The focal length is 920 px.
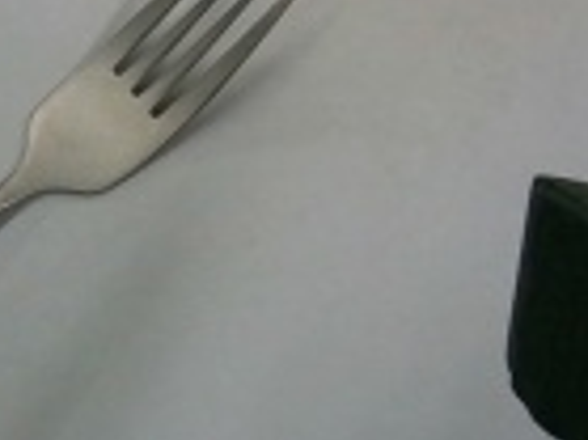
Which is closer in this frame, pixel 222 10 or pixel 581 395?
pixel 581 395

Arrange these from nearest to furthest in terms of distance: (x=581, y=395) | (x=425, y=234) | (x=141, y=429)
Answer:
(x=581, y=395), (x=141, y=429), (x=425, y=234)

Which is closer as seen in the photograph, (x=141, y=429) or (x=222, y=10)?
(x=141, y=429)

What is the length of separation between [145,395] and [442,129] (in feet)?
0.266

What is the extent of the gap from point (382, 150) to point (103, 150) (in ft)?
0.186

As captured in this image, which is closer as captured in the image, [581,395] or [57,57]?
[581,395]

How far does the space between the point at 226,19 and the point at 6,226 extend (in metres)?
0.060

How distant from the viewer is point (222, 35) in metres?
0.190

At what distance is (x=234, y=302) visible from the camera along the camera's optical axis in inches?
7.12

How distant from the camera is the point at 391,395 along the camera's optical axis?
18.4 cm

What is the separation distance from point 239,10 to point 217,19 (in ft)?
0.041

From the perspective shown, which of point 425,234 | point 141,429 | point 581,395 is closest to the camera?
point 581,395

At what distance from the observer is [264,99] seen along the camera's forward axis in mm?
191

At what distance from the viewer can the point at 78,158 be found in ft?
0.587

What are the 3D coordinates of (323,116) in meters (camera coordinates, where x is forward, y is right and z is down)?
(0.193, 0.005, -0.021)

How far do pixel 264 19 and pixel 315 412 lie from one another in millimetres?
76

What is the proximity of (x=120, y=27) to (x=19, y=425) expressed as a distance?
83 millimetres

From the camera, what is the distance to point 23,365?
0.556 ft

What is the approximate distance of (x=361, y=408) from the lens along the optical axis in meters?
0.182

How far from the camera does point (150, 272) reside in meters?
0.178

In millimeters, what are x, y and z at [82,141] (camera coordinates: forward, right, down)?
(180, -42, -16)

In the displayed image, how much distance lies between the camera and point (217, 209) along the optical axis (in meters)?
0.184

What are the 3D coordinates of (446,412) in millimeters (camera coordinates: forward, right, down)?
(186, 27, 36)
